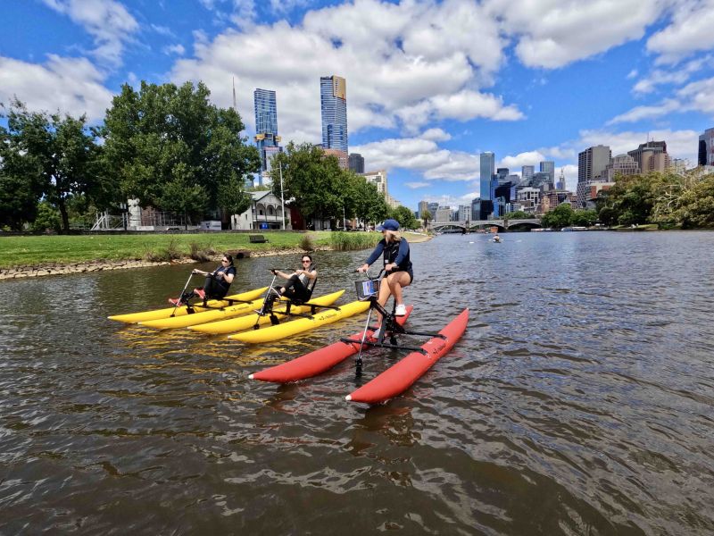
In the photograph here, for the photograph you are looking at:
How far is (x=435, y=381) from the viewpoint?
22.6 feet

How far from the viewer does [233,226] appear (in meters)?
74.8

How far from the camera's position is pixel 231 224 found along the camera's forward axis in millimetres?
73040

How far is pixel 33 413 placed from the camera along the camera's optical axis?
5892mm

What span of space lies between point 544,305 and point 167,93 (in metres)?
61.8

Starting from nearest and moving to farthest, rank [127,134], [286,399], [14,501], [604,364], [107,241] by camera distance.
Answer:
[14,501] < [286,399] < [604,364] < [107,241] < [127,134]

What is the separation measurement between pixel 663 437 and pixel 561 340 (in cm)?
432

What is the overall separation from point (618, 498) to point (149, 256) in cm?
3531

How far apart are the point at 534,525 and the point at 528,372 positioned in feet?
13.3

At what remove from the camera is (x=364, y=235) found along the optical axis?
59816 millimetres

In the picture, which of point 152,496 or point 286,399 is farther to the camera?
point 286,399

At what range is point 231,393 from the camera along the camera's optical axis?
647 centimetres

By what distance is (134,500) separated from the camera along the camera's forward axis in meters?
3.94

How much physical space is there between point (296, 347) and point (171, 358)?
109 inches

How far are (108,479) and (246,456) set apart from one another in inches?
60.4

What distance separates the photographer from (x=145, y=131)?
56038 millimetres

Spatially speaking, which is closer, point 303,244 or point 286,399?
point 286,399

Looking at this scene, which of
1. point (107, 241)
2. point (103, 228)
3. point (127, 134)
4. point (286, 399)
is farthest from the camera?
point (103, 228)

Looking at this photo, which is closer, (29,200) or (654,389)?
(654,389)

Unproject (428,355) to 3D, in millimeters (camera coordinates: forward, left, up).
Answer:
(7442, -1435, -1740)

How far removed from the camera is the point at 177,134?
57.5 meters

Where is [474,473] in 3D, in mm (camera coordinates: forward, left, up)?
(4348, -1369, -2390)

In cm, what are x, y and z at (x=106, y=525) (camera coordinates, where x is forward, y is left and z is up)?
(362, 243, -250)
